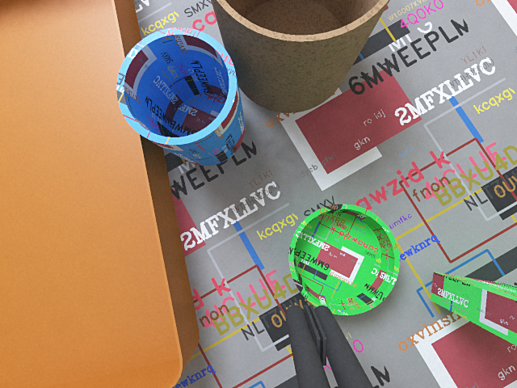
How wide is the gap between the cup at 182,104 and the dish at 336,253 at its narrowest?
61 millimeters

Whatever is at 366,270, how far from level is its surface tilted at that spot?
0°

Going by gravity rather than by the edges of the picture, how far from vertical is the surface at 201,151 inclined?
1°

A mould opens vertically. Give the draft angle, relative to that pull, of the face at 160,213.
0°

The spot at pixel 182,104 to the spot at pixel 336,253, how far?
140 millimeters

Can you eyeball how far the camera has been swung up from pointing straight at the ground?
5°

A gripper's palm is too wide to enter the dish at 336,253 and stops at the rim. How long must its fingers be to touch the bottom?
13 millimeters

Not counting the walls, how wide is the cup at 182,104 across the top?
49 millimeters

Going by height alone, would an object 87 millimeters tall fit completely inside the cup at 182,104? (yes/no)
no

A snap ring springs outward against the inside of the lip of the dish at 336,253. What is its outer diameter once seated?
58 millimeters

